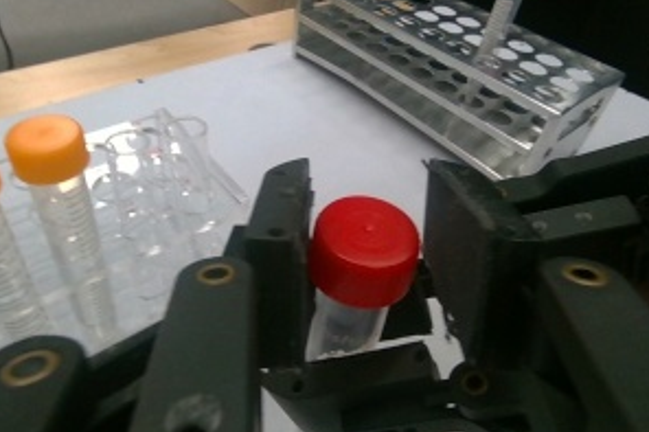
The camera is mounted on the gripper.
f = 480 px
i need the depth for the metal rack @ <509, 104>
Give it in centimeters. Looking through the camera, the metal rack @ <509, 104> is about 31.9 cm away.
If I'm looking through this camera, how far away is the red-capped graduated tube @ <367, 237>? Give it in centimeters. The red-capped graduated tube @ <367, 237> lies at roughly 9.5 cm from the camera.
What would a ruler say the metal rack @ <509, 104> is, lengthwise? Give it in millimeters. A ruler laid along the metal rack @ <509, 104> would read about 253 mm.
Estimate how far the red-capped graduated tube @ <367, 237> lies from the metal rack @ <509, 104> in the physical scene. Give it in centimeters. The distance of the metal rack @ <509, 104> from the red-capped graduated tube @ <367, 237> is about 26.2 cm.
